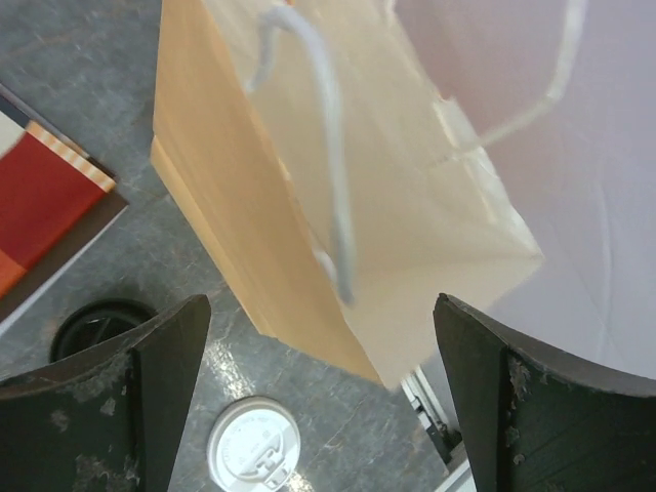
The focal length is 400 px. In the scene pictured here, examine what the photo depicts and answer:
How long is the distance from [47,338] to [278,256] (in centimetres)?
26.5

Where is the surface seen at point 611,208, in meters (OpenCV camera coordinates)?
(0.157, -0.021, 0.219)

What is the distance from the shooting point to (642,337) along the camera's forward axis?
0.240 m

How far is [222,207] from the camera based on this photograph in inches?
10.66

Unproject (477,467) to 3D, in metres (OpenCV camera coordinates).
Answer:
(0.041, 0.061, 0.109)

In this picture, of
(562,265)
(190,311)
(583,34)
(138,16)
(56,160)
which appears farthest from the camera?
(138,16)

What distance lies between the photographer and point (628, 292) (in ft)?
0.765

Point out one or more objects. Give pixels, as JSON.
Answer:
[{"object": "paper bag", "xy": [338, 205]}]

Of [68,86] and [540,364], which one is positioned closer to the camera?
[540,364]

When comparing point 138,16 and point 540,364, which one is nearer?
point 540,364

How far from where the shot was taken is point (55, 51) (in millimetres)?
379

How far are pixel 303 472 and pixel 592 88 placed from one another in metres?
0.411

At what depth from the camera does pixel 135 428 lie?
9.2 cm

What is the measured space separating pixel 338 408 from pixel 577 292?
0.273 meters

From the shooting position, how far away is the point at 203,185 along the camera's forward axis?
11.28 inches

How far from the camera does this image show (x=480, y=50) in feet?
0.777

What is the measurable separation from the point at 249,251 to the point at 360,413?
26.8cm

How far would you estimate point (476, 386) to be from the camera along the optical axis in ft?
0.358
